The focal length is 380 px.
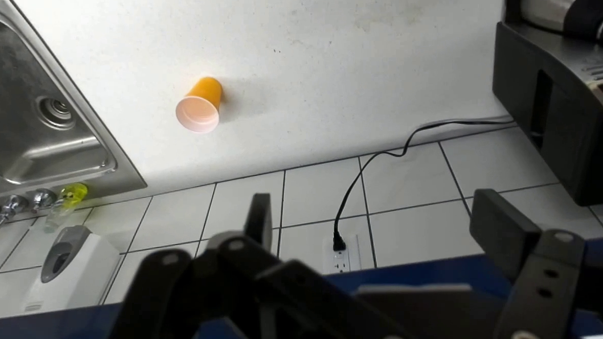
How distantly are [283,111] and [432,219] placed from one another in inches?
16.38

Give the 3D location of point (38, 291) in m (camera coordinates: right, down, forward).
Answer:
(-0.536, 0.248, 0.766)

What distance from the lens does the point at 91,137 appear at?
105.3 centimetres

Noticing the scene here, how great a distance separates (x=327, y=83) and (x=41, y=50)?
24.77 inches

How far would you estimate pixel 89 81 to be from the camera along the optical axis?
0.85 metres

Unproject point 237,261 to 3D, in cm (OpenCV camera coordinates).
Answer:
(-1.9, 2.7, 10.9)

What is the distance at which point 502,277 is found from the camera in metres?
0.29

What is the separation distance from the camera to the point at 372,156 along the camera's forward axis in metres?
0.97

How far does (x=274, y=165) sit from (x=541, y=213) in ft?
2.02

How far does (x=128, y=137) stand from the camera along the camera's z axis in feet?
3.16

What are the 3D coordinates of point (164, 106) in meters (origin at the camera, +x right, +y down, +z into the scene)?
(-0.327, -0.151, 0.896)

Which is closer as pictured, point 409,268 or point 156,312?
point 156,312

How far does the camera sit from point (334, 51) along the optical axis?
79.4 cm

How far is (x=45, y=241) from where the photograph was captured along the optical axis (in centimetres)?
102.9

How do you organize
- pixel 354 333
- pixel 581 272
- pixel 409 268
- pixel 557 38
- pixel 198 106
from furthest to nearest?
pixel 198 106 > pixel 557 38 > pixel 409 268 > pixel 581 272 > pixel 354 333

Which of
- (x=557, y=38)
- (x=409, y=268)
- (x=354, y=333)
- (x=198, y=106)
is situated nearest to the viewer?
(x=354, y=333)

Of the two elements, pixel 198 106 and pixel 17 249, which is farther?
pixel 17 249

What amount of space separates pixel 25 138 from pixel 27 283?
1.322 ft

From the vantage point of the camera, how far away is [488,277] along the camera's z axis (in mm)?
298

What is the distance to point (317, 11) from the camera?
737 millimetres

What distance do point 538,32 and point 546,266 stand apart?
735 millimetres

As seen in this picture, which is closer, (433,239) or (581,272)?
(581,272)

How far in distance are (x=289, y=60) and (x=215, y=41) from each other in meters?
0.16
